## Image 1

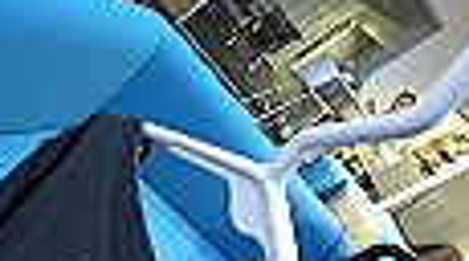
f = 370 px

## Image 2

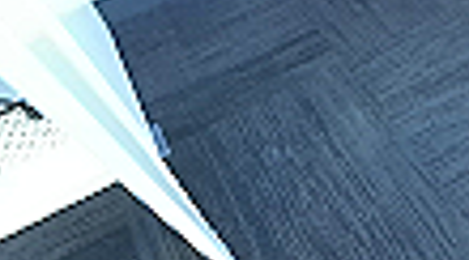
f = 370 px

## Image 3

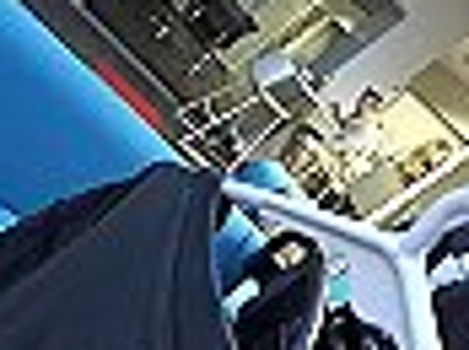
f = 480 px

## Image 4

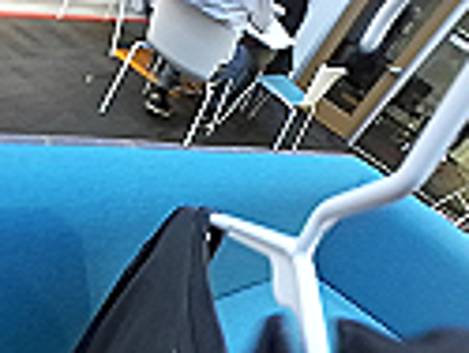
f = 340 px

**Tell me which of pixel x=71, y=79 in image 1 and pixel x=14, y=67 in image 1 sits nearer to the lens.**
pixel x=14, y=67 in image 1

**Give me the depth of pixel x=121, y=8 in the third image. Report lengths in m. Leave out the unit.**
4.021

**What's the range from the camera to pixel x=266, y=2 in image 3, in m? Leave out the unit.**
4.086

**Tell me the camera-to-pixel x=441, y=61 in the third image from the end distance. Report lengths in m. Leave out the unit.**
0.903

